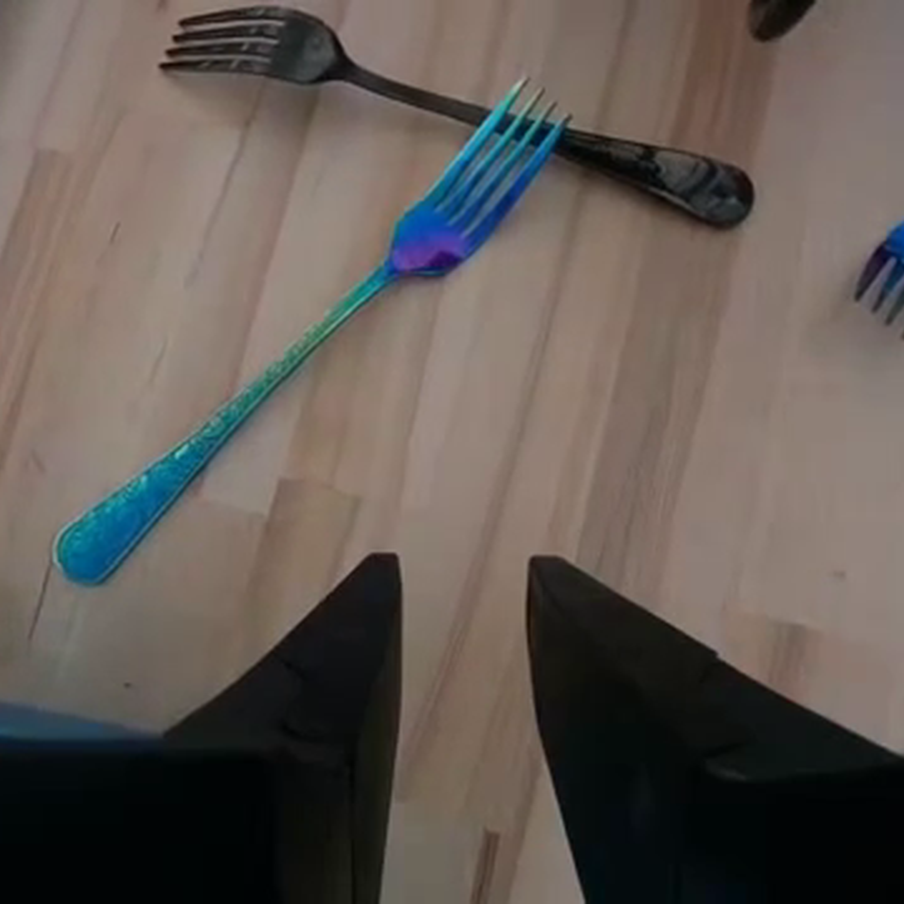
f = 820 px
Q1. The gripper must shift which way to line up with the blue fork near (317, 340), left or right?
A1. left

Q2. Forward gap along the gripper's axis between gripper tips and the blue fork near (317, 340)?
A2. 158 mm

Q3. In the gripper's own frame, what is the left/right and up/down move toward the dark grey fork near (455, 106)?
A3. right by 4 mm / up by 74 mm

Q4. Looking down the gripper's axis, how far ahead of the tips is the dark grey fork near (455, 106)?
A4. 192 mm

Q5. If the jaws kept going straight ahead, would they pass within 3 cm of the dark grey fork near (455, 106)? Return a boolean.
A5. false

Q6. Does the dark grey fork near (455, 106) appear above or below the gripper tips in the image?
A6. above

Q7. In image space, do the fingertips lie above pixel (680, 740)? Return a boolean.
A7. true

